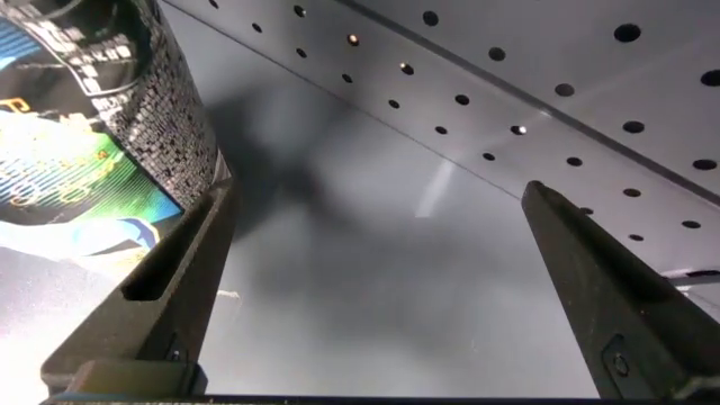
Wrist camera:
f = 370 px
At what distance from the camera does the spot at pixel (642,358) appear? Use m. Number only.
0.070
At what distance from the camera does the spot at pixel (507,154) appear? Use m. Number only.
0.174
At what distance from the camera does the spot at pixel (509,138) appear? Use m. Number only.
0.165
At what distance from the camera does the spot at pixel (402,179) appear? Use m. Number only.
0.198
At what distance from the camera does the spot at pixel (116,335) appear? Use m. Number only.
0.066
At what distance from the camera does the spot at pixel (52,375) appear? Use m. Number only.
0.061
